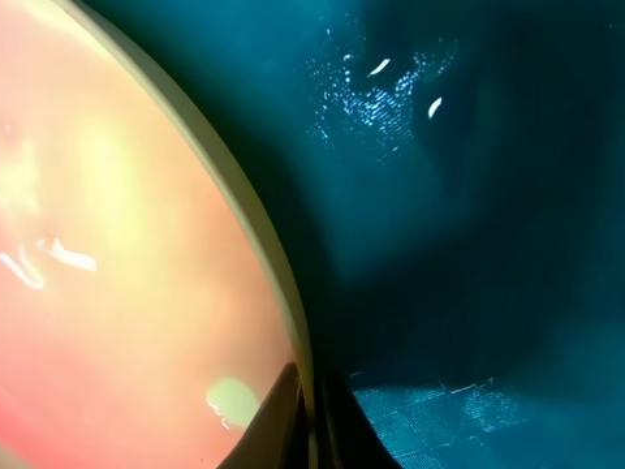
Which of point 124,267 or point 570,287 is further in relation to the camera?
point 124,267

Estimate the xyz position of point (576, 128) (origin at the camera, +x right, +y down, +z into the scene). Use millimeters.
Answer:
(42, -17, 67)

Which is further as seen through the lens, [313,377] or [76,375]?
[76,375]

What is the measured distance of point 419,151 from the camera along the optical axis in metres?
0.076

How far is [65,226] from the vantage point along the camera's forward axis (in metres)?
0.109

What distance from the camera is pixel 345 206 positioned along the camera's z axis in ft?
0.277

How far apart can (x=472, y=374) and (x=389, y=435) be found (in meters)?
0.027

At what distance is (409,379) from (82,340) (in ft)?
0.309

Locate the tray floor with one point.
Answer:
(522, 196)

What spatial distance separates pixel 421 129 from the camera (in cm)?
7.5

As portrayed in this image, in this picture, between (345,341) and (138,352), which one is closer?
(345,341)

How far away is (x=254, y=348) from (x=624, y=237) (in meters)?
0.079

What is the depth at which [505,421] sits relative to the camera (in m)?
0.092

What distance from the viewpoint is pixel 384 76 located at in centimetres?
7.3

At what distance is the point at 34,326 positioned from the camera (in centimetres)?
12.9

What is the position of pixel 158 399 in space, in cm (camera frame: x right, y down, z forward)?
(-4.4, 4.7, 12.1)

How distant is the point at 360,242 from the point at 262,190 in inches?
0.90

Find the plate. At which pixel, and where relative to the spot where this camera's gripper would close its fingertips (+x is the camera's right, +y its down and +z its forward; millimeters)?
(67, 222), offset (-63, -38, 14)

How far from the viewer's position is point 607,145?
0.220ft
